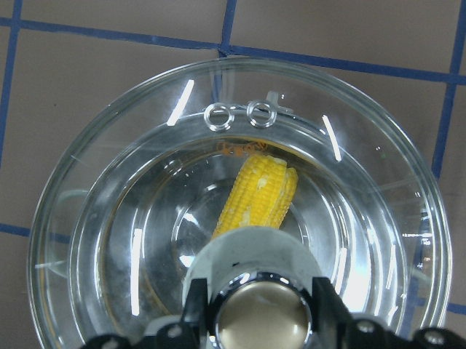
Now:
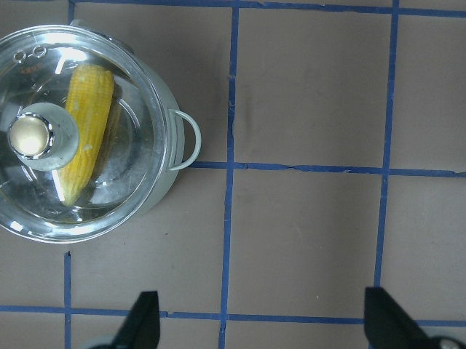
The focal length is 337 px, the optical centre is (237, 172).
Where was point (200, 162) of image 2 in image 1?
hidden
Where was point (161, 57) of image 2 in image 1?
hidden
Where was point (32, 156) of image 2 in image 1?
out of view
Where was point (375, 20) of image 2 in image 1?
out of view
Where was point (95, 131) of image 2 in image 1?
hidden
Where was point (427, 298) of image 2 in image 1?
out of view
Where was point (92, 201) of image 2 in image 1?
out of view
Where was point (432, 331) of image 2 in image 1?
out of view
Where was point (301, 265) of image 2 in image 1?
out of view
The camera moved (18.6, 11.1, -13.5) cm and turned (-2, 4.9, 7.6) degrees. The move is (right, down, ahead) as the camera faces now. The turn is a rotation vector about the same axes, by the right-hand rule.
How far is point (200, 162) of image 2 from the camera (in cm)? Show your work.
In image 1: hidden, so can't triangulate
Estimated depth ~ 51.0 cm
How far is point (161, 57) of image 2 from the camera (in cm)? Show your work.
In image 1: hidden, so can't triangulate
Estimated depth ~ 49.9 cm
